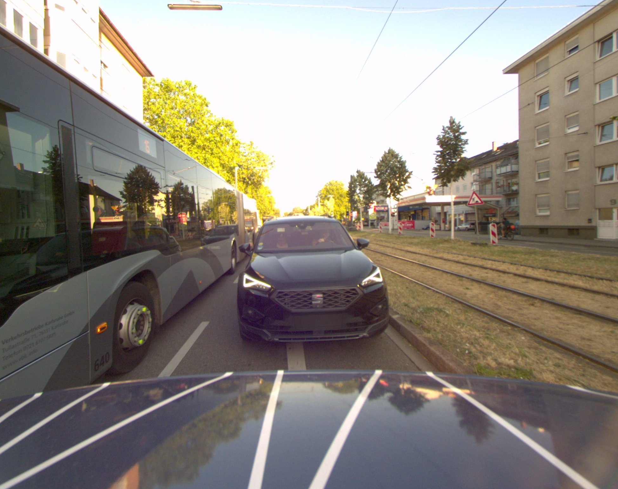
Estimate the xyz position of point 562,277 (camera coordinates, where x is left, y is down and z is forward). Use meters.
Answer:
(-6.73, 0.86, 8.61)

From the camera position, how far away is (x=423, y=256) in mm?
13007

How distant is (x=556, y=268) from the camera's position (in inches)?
394

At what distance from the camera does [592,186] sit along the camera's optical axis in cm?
2085

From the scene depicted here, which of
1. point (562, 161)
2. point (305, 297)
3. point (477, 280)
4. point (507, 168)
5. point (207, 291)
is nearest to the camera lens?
point (305, 297)

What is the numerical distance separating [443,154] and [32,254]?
1947 cm

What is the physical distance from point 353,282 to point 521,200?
2910 centimetres

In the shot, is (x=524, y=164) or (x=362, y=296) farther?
(x=524, y=164)

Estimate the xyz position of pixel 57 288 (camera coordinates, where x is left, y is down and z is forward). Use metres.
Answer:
(1.81, 0.32, 1.92)

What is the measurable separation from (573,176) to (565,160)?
1.39 metres

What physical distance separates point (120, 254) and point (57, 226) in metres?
0.90

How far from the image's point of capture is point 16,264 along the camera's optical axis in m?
1.73

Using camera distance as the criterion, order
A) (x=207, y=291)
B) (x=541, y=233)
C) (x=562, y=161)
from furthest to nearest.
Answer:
(x=541, y=233) → (x=562, y=161) → (x=207, y=291)

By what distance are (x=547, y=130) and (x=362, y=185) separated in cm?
1702

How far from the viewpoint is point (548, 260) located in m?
11.6

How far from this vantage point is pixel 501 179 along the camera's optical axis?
4989 centimetres

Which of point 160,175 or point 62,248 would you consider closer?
point 62,248

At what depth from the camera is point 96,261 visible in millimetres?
2807

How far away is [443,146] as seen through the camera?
18.0 metres

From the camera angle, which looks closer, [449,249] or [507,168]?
[449,249]

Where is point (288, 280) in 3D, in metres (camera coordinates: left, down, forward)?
(0.27, 0.41, 3.40)

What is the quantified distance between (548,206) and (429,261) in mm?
18640

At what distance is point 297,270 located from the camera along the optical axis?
12.2ft
